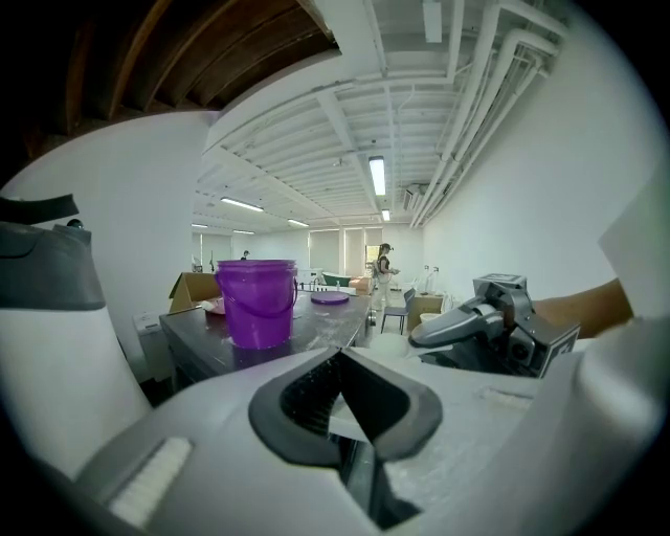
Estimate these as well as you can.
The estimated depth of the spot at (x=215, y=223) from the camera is 387 centimeters.
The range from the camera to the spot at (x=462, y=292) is 210 centimeters.
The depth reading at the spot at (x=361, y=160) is 202 centimeters.
